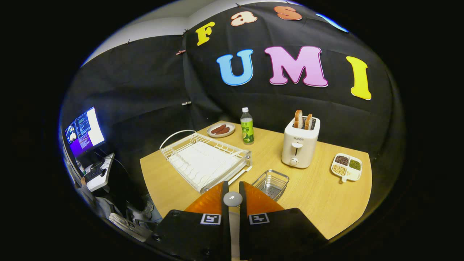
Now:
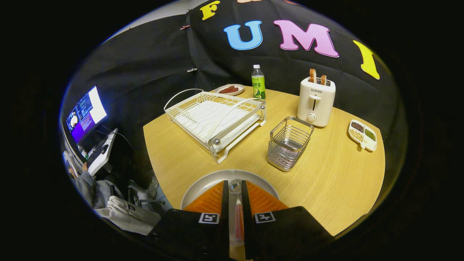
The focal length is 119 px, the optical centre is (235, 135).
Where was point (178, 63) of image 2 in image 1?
[173, 95]
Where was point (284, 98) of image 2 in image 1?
[271, 139]
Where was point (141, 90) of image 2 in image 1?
[137, 119]
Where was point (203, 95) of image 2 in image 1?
[196, 137]
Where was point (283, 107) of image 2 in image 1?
[270, 150]
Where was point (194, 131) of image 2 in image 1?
[189, 176]
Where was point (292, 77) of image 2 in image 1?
[280, 114]
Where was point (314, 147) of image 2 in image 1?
[294, 188]
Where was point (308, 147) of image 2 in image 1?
[288, 189]
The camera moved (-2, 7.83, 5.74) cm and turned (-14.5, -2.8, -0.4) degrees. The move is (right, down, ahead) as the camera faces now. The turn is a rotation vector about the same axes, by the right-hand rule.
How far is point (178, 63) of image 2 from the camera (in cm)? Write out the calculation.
Match in image 1: (173, 95)
Lens distortion: too large to triangulate
Estimated depth ≈ 78.8 cm
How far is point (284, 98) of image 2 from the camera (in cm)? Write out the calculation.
Match in image 1: (271, 139)
Lens distortion: too large to triangulate
Estimated depth ≈ 55.8 cm
